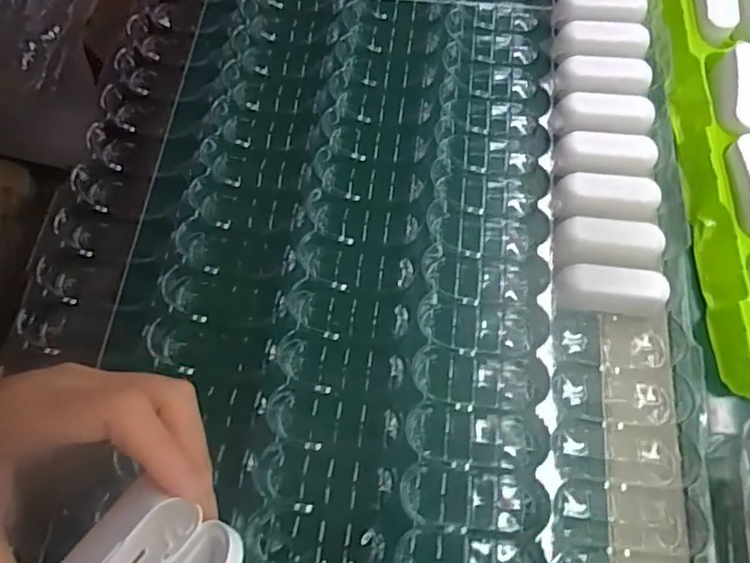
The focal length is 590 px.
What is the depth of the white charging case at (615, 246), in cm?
36.3
